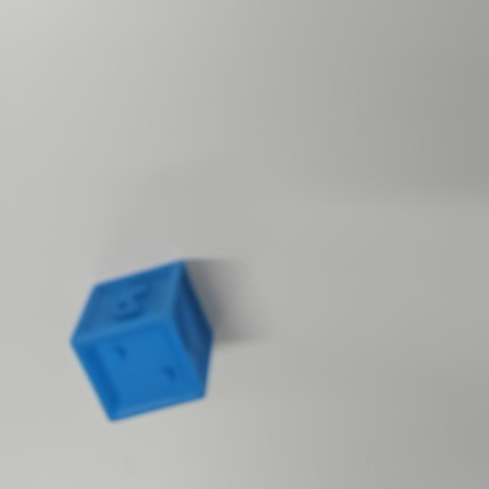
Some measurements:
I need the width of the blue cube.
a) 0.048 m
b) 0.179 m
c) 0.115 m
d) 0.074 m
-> d) 0.074 m
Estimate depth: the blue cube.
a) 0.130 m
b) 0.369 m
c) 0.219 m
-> b) 0.369 m
